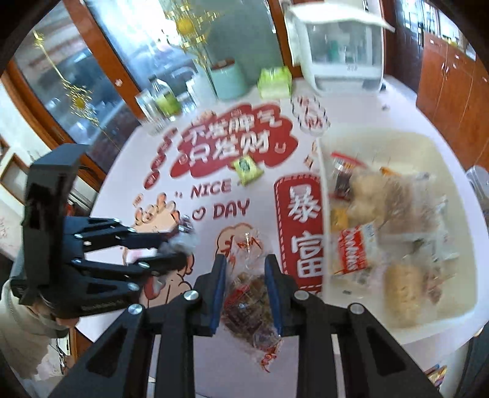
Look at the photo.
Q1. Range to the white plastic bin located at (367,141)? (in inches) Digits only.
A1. 10.4

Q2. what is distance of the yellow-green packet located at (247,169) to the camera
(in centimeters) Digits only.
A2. 36.0

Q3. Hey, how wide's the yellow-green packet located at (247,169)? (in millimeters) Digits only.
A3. 40

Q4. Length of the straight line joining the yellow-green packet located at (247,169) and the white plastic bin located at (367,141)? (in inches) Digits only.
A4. 9.4

